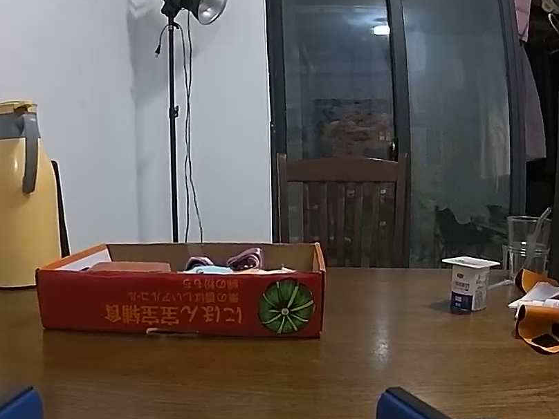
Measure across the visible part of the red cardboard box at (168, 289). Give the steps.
Actual span ~ 32.5 cm
Opposite edges: (37, 288), (323, 291)
Apparent span = sqrt((323 - 37)**2 + (291 - 288)**2) = 286 px
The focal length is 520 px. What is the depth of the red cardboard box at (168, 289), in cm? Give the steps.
Depth = focal length * actual span / apparent span = 520 * 32.5 / 286 = 59.1 cm
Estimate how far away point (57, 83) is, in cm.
155.5
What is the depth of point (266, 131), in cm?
220.4
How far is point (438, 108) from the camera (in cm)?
215.4
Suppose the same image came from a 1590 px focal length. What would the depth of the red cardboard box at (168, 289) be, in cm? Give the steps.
Depth = focal length * actual span / apparent span = 1590 * 32.5 / 286 = 180.7 cm
